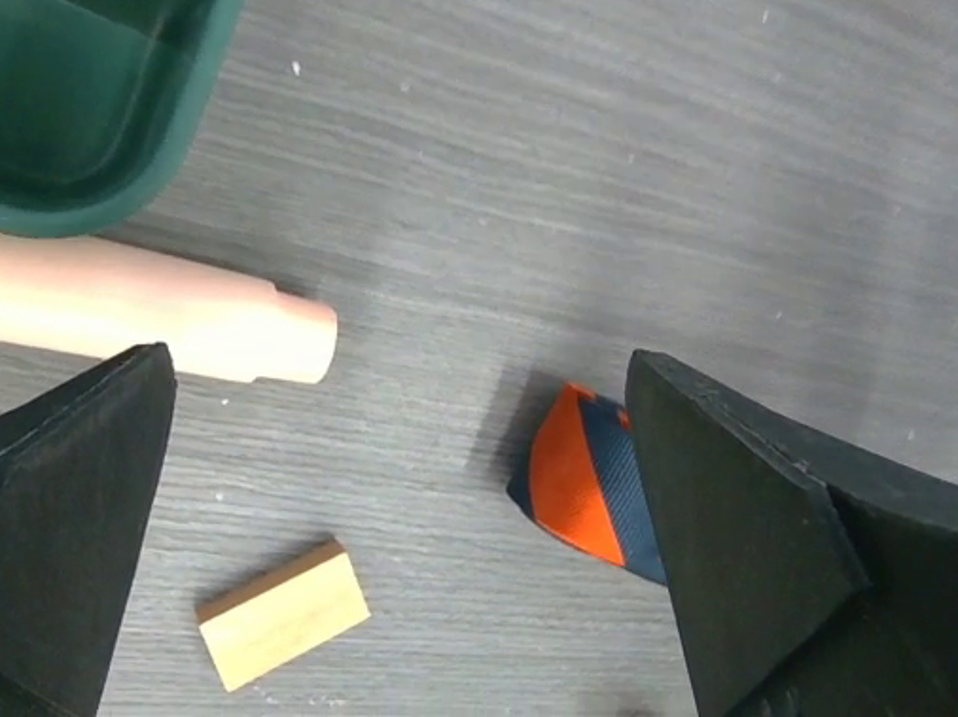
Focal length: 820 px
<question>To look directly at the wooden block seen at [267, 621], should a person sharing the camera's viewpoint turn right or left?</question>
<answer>left</answer>
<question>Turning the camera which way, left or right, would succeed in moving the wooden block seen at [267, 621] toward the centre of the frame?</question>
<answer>left</answer>
